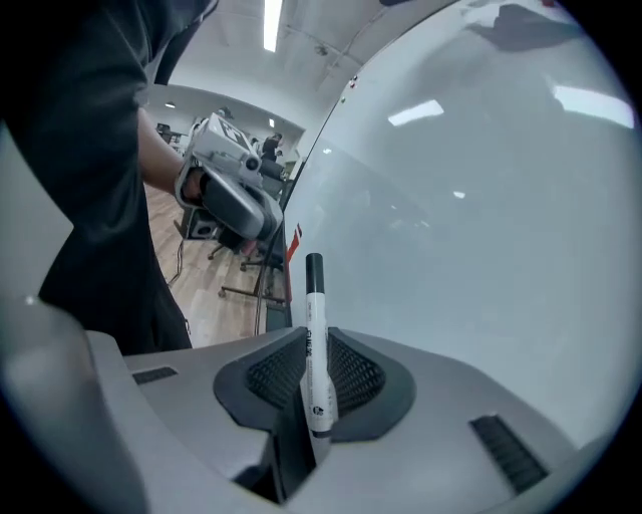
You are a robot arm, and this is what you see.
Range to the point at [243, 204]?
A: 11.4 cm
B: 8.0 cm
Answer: A
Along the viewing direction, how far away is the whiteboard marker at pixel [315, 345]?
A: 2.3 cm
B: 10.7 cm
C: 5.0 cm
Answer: B
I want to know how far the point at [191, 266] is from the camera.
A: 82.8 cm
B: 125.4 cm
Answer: B
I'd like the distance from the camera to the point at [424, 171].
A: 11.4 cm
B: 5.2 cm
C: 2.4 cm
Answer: A
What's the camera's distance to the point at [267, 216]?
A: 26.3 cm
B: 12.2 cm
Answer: B
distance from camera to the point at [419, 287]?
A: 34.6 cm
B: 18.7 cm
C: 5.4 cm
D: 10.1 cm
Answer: D
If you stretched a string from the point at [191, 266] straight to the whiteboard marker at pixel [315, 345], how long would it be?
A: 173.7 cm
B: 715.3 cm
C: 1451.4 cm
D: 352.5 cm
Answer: A
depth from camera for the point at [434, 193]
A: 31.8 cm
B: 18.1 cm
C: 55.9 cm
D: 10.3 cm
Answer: D
